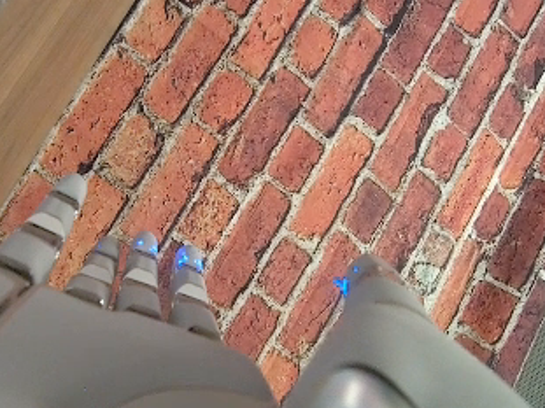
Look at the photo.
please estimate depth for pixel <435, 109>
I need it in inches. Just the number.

28.4

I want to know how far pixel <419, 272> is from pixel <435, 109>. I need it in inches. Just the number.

9.7

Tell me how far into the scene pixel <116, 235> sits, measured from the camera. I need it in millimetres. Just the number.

504

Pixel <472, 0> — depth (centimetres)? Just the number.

76.8

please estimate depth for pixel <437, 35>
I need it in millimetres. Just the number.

735

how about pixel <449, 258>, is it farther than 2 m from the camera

no

